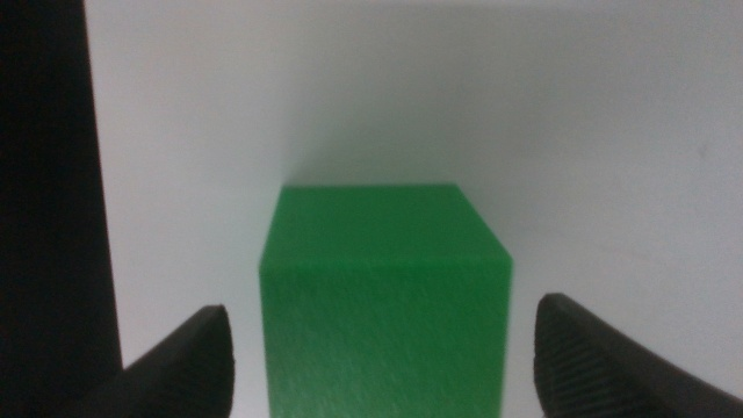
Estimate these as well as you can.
| finger-to-green cube gap | 3 cm |
